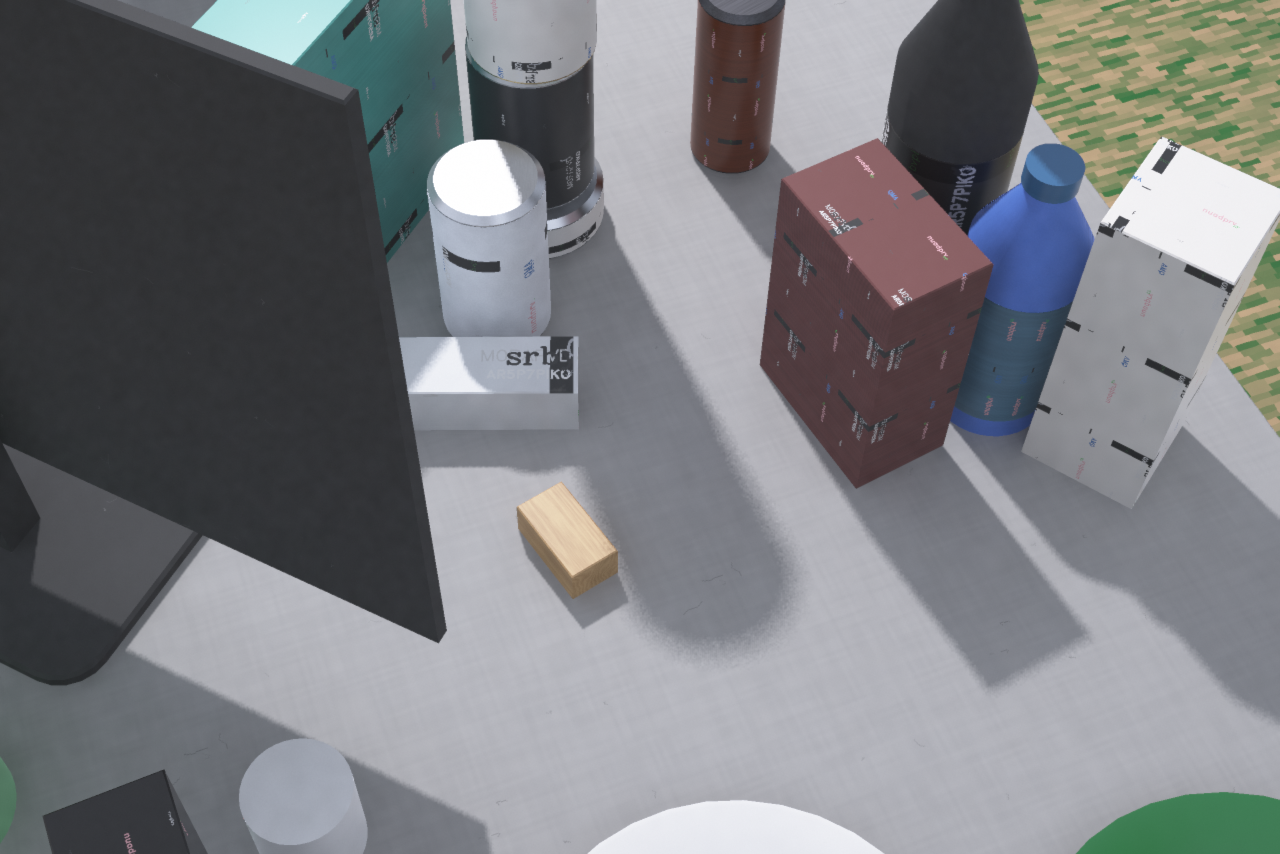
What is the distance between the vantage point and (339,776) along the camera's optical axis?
0.81 m

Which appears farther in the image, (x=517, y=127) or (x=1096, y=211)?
(x=1096, y=211)

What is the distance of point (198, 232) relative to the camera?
63.3 cm

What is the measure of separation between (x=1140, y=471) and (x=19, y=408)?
0.59 metres

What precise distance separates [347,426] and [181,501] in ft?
0.59

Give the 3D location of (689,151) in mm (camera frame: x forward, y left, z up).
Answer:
(1127, -33, 183)

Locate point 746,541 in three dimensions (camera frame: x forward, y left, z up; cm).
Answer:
(95.1, -6.0, -6.4)

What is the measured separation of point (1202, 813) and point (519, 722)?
348 millimetres

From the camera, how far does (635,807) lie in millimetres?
859

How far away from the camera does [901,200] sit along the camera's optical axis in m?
0.88

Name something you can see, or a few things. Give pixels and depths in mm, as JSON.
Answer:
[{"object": "box", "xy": [870, 310], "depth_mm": 864}, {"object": "can", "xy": [491, 240], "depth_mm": 938}]

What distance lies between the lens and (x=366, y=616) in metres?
0.92

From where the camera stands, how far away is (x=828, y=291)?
2.945ft

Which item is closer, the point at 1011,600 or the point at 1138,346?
the point at 1138,346

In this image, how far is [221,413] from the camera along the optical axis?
741mm

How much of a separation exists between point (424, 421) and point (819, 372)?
0.754 ft

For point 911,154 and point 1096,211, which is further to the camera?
point 1096,211

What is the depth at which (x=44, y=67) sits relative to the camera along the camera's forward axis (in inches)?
23.48
